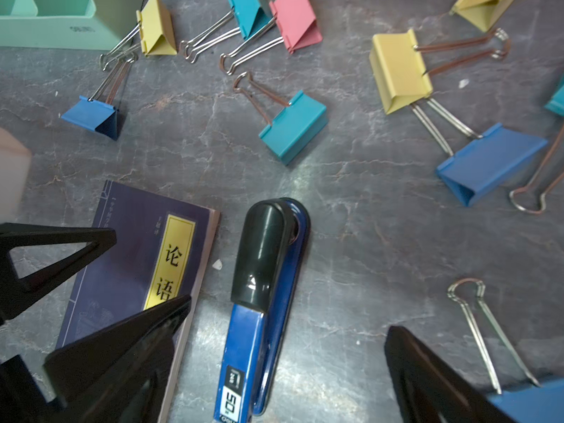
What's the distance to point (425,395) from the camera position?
About 7.3cm.
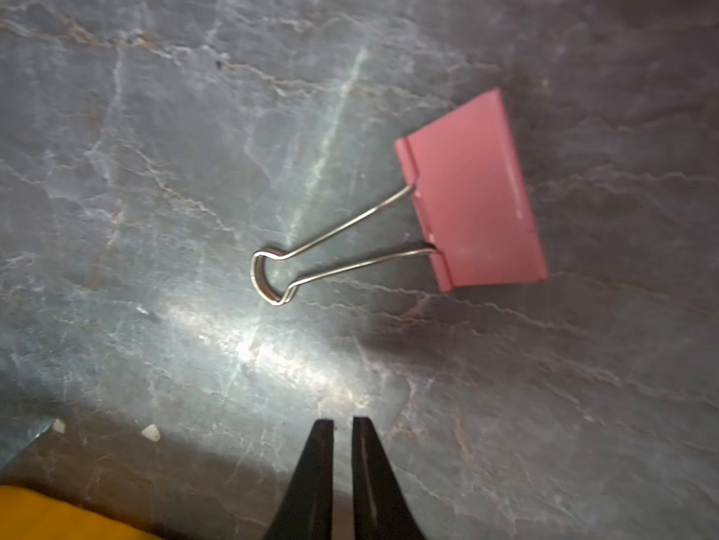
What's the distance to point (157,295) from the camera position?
About 12.5cm.
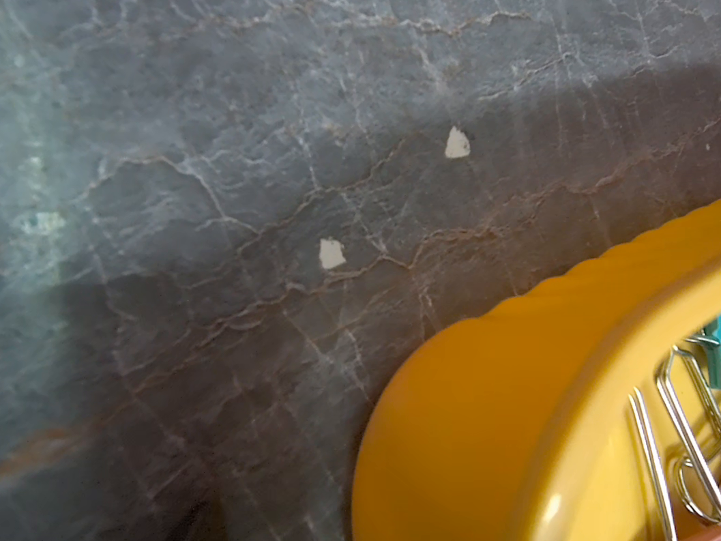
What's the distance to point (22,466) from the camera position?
About 8.5cm.
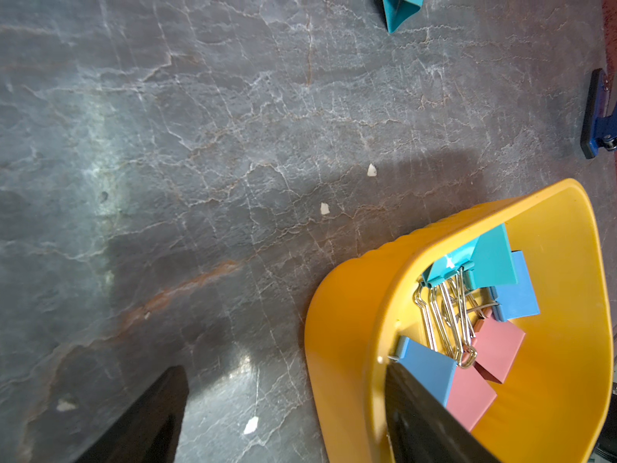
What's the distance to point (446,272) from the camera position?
About 20.0cm.
